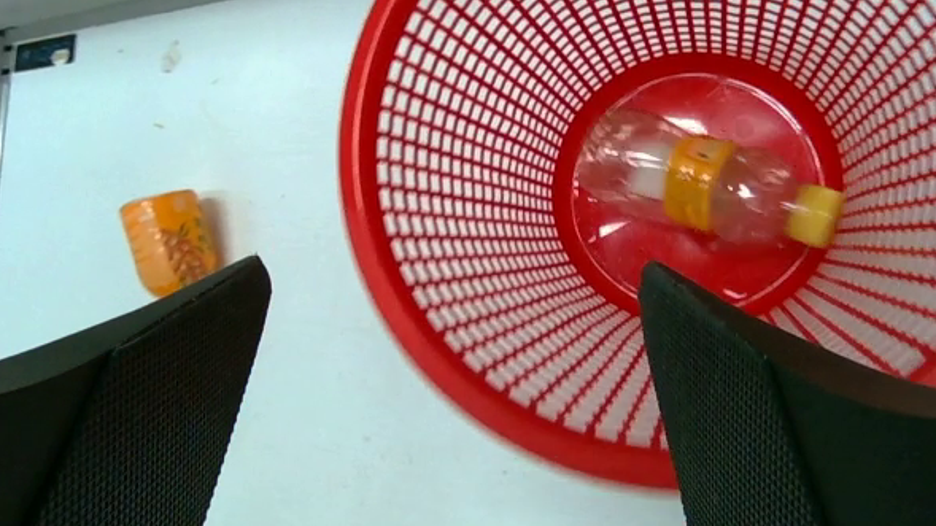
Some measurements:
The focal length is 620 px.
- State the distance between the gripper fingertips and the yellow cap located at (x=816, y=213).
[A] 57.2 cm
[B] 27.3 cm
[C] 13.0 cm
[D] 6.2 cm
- B
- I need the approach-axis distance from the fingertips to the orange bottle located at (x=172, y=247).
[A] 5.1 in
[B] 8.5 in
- B
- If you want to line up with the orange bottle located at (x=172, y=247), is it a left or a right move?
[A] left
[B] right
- A
